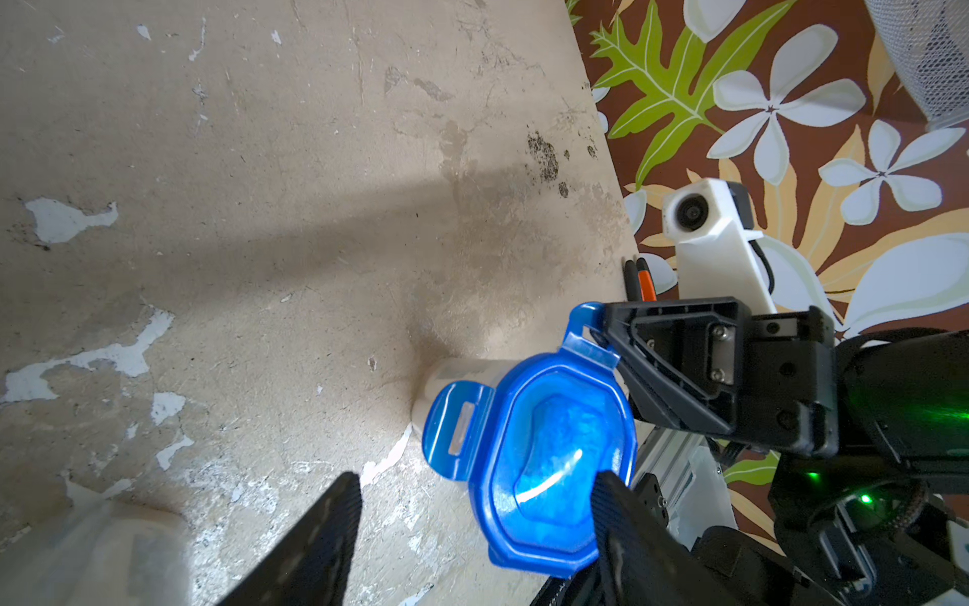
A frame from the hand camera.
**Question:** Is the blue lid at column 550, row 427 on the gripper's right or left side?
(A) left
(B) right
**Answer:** (B) right

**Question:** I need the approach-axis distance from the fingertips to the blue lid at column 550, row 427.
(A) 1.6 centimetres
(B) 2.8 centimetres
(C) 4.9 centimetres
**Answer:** (C) 4.9 centimetres

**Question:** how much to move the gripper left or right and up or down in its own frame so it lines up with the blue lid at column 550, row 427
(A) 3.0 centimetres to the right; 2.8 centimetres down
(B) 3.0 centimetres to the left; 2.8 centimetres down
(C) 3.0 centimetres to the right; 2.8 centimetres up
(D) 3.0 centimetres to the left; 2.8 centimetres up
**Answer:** (A) 3.0 centimetres to the right; 2.8 centimetres down

